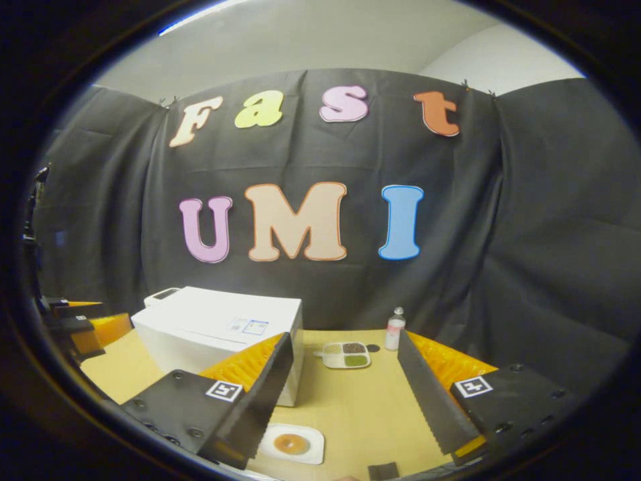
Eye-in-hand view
[request] Judging from the image, how far is point column 171, row 276 from point column 191, row 144 in centimetres? Answer in JSON.
[reply] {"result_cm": 69.6}
[request] Which of these is closer to the viewer: point column 171, row 276 or point column 489, row 228? Answer in JSON.
[reply] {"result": "point column 489, row 228"}
[request] What's the camera depth reading for point column 386, row 296 in centimetres? Answer in JSON.
[reply] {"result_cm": 76.3}
